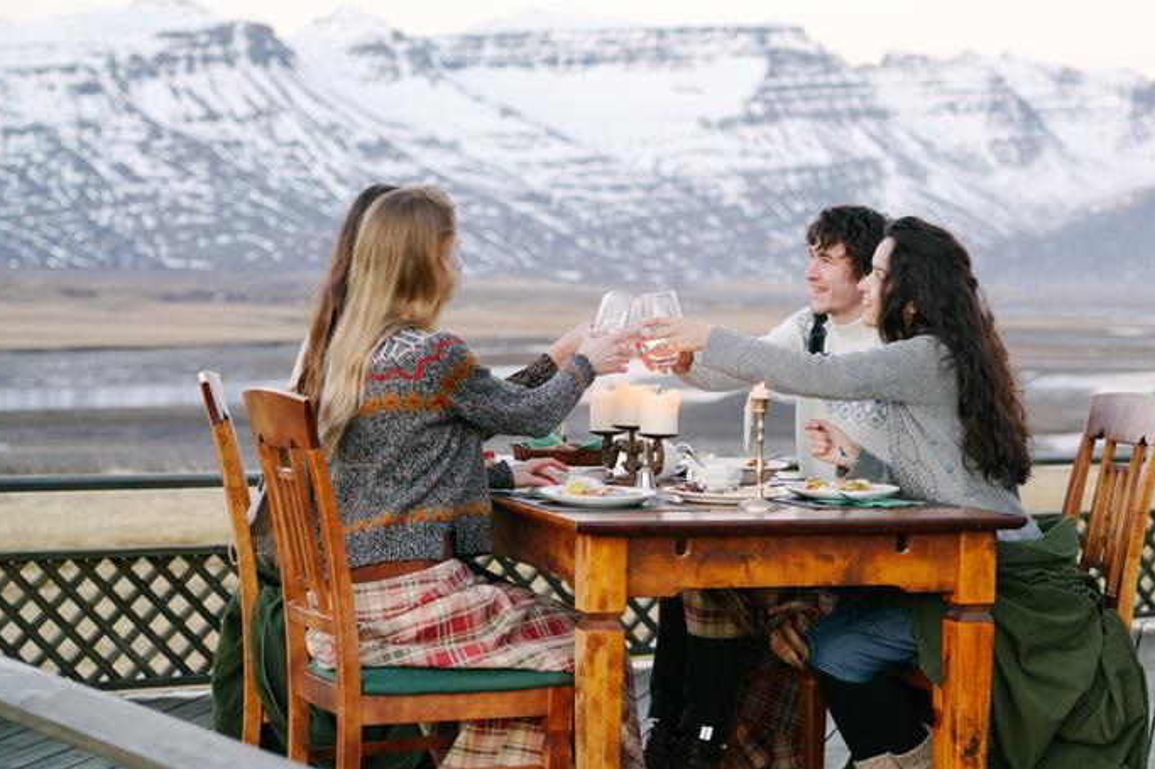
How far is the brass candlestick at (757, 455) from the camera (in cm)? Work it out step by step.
Opposite edges: (760, 385), (755, 511)
Physical size ≈ 24.0 cm
Apparent size = √((760 - 755)² + (511 - 385)²) = 126 px
Focal length ≈ 1770 px
Distance from the camera = focal length · physical size / apparent size = 1770 · 24.0 / 126 = 337.1 cm
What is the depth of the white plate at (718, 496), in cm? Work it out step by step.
Opposite edges: (664, 496), (773, 497)
Physical size ≈ 20.7 cm
Apparent size = √((773 - 664)² + (497 - 496)²) = 109 px
Distance from the camera = focal length · physical size / apparent size = 1770 · 20.7 / 109 = 336.1 cm
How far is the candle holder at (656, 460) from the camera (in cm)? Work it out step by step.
Opposite edges: (654, 433), (652, 489)
Physical size ≈ 12.1 cm
Apparent size = √((654 - 652)² + (489 - 433)²) = 56 px
Distance from the camera = focal length · physical size / apparent size = 1770 · 12.1 / 56 = 382.4 cm
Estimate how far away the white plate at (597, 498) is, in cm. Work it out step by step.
Opposite edges: (539, 493), (653, 498)
Physical size ≈ 21.0 cm
Apparent size = √((653 - 539)² + (498 - 493)²) = 114 px
Distance from the camera = focal length · physical size / apparent size = 1770 · 21.0 / 114 = 326.1 cm
